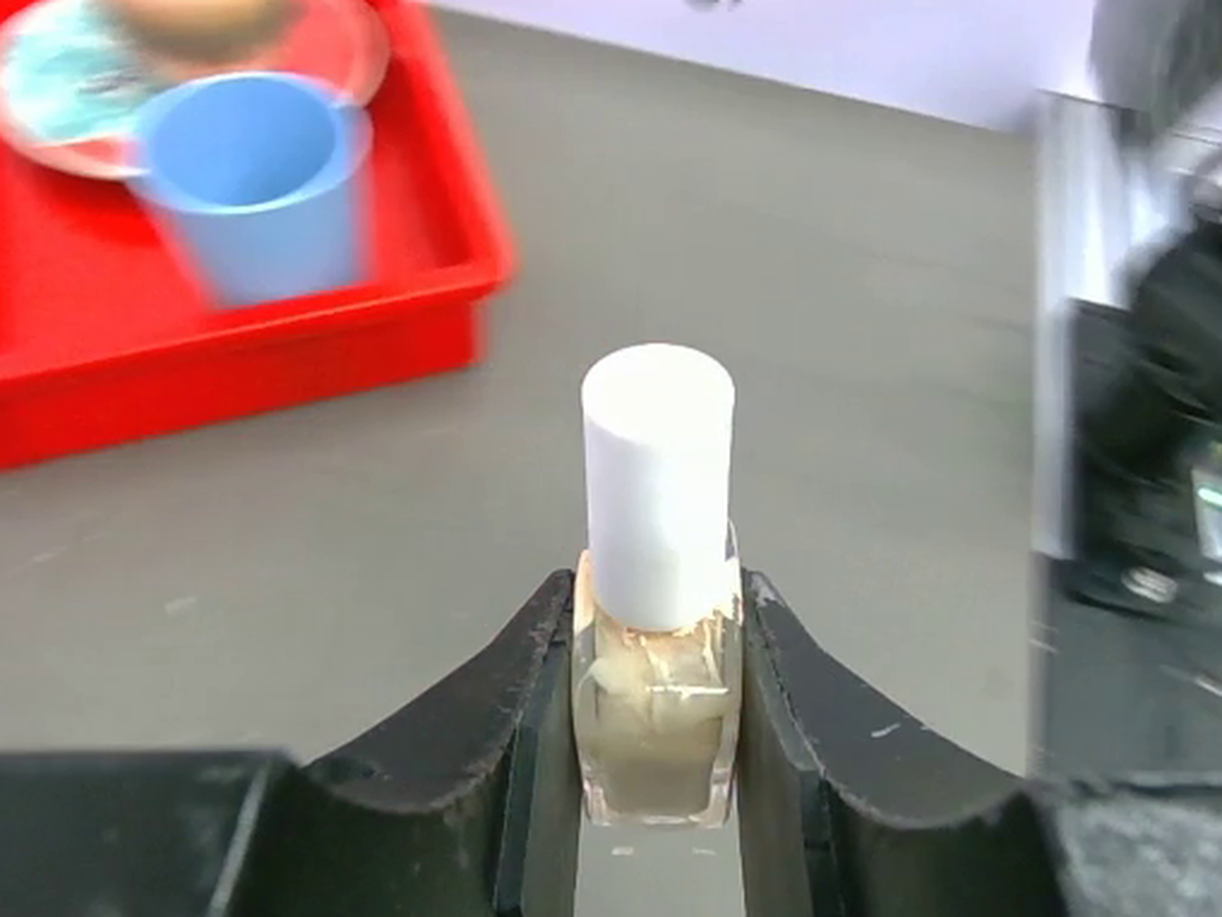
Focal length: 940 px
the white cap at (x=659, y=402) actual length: 0.033 m
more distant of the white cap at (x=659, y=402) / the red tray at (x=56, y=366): The red tray
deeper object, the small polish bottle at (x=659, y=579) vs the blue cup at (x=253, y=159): The blue cup
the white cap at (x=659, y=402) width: 0.015 m
